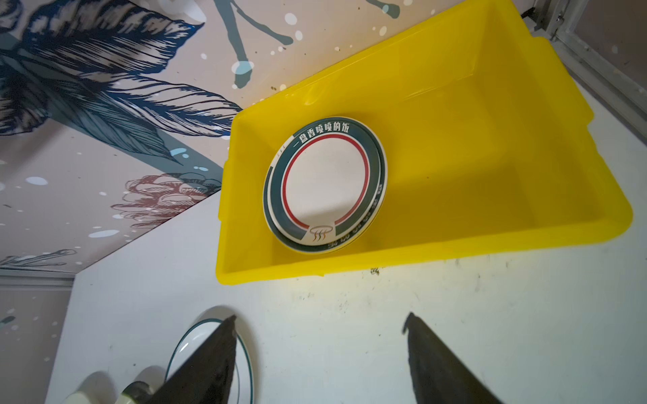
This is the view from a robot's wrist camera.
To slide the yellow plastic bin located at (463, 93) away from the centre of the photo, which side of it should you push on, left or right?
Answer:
Left.
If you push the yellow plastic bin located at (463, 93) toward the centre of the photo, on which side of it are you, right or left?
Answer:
Right.
